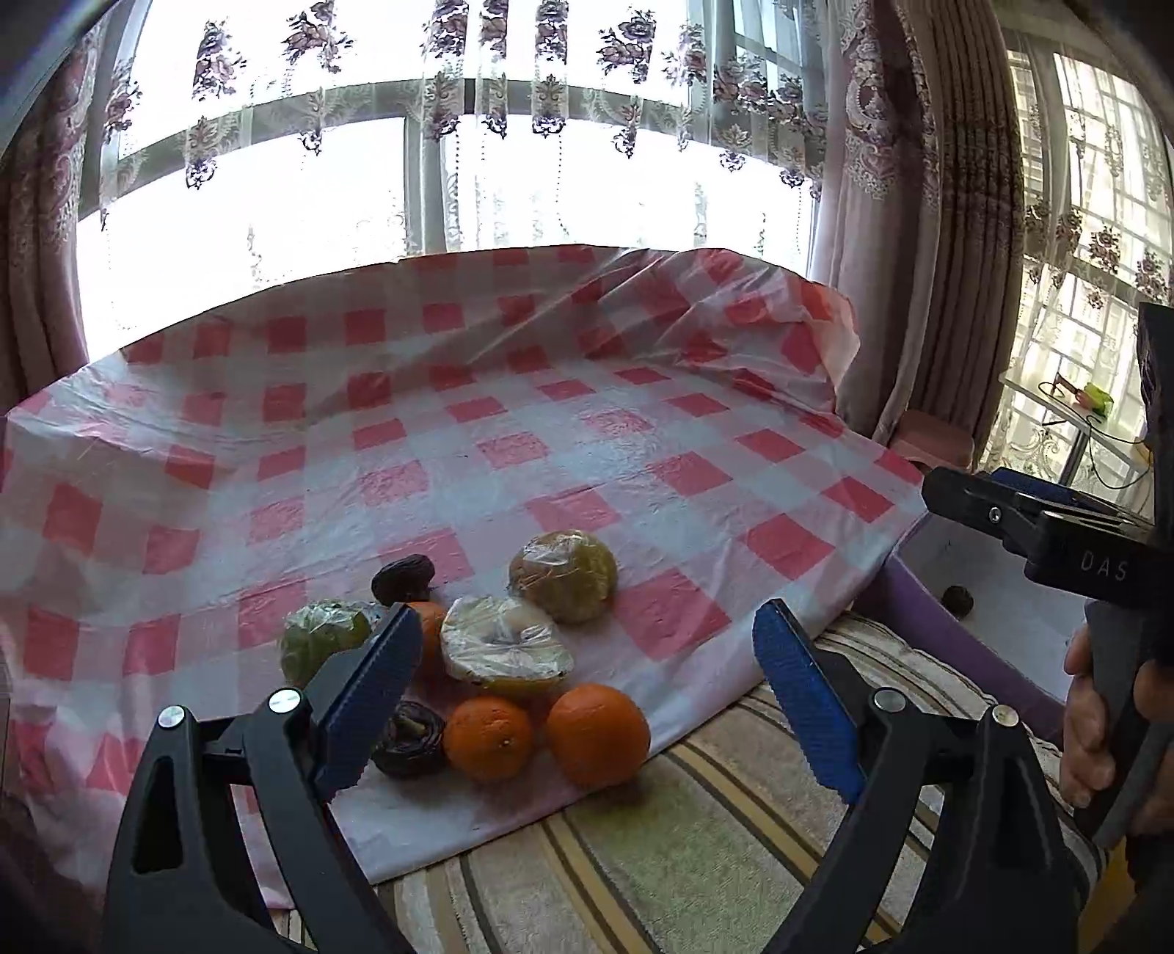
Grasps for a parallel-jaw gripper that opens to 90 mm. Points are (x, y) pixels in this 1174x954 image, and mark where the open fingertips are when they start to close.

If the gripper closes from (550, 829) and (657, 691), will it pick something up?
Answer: Yes

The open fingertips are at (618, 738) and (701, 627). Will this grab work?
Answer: No

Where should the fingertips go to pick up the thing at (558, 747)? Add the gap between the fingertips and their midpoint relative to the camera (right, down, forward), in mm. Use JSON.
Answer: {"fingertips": [[546, 809], [634, 693]], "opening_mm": 70, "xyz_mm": [2, 112, 172]}

